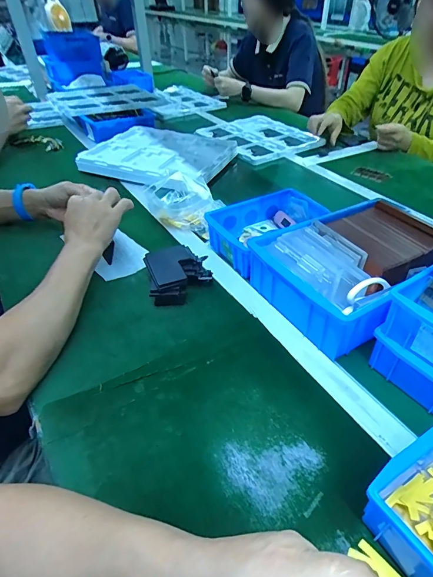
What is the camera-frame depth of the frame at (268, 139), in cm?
110.1
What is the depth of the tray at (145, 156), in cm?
91.9
